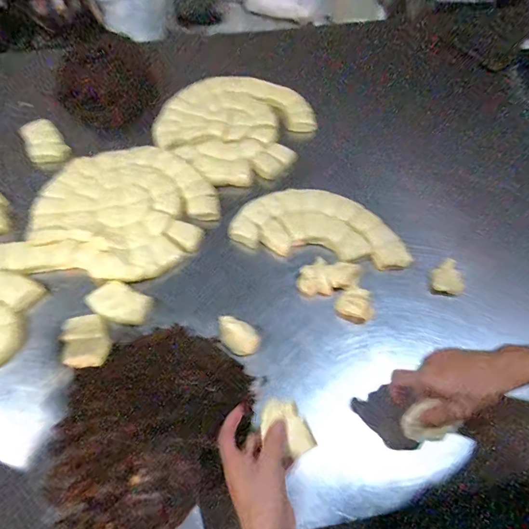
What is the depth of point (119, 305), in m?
0.614
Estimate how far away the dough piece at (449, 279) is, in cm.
63.9
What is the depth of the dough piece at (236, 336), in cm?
59.7
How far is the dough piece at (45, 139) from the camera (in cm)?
84.1
